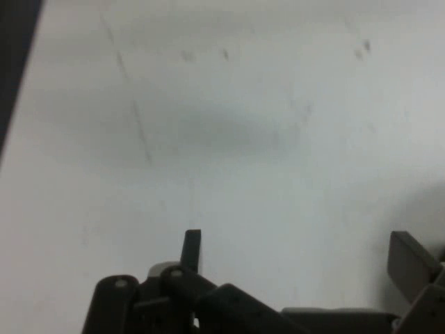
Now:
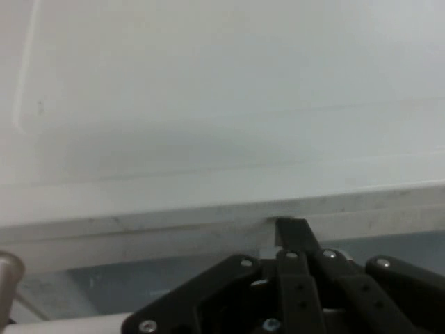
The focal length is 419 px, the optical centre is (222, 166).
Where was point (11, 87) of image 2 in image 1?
out of view
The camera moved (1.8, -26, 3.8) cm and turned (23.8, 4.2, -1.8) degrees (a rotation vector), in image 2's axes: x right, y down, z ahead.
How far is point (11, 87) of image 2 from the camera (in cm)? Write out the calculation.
Match in image 1: out of view, so can't triangulate
Depth: about 24.6 cm
